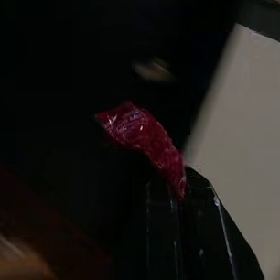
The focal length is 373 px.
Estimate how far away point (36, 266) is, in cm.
38.5
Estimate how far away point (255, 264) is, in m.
0.074
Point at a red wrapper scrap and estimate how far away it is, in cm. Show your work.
Pixel: (145, 140)
Opposite edges: (112, 109), (185, 175)
Size in the image = √((185 − 112)² + (175 − 109)²) = 98 px
True size ≈ 2.6 cm
Distance from the camera = focal length × true size / size in the image = 373 × 2.6 / 98 = 9.9 cm
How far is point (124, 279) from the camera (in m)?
0.071
